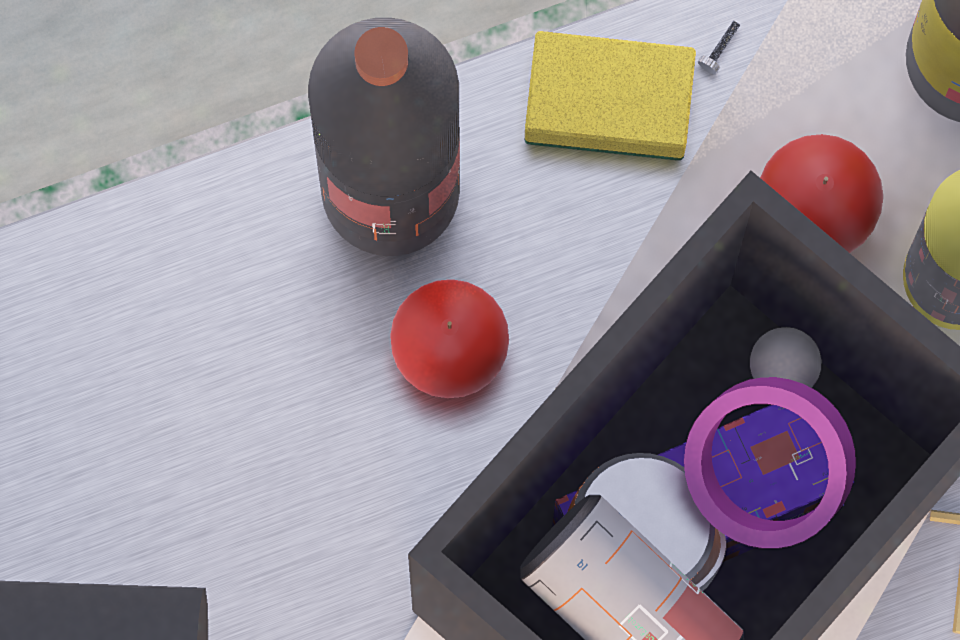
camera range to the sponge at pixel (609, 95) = 2.7 m
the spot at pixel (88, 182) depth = 3.5 m
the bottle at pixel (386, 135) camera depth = 2.4 m
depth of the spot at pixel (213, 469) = 2.6 m
